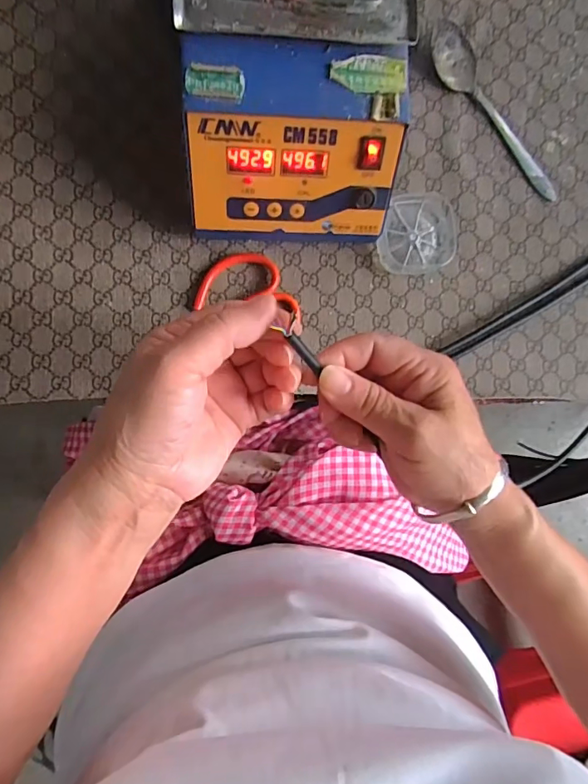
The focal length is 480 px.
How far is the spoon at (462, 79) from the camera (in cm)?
38.8
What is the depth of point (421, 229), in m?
0.379
